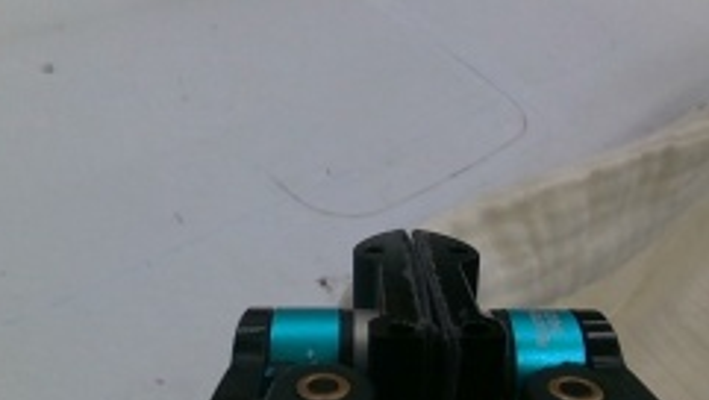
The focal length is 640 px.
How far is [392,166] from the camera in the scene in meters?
0.28

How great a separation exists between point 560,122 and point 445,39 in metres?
0.08

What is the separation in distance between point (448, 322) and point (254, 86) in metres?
0.23

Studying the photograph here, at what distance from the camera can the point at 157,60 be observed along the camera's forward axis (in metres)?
0.29

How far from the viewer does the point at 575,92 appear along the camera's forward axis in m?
0.36

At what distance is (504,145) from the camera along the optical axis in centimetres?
30.5

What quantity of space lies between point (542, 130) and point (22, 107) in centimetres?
23.4

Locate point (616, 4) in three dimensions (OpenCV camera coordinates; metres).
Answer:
(0.183, -0.136, 0.460)

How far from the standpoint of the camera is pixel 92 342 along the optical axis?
18.6cm

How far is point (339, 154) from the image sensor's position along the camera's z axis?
0.27m

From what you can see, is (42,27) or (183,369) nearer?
(183,369)

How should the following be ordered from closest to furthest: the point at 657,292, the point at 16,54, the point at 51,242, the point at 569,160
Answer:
the point at 51,242 → the point at 657,292 → the point at 16,54 → the point at 569,160

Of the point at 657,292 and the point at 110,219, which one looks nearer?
the point at 110,219

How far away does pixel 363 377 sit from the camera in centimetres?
7.3

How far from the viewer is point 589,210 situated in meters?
0.18

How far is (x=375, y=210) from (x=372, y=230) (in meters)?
0.01

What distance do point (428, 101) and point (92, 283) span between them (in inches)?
7.21

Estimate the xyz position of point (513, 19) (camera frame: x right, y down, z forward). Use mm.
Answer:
(98, -111, 406)

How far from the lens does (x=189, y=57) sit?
30.1 centimetres

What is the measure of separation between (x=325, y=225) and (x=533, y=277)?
9.0cm

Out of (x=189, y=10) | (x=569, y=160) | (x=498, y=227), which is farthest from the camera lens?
(x=189, y=10)

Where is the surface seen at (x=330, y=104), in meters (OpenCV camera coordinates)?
(-0.011, -0.043, 0.298)

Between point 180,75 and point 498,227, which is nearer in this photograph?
point 498,227
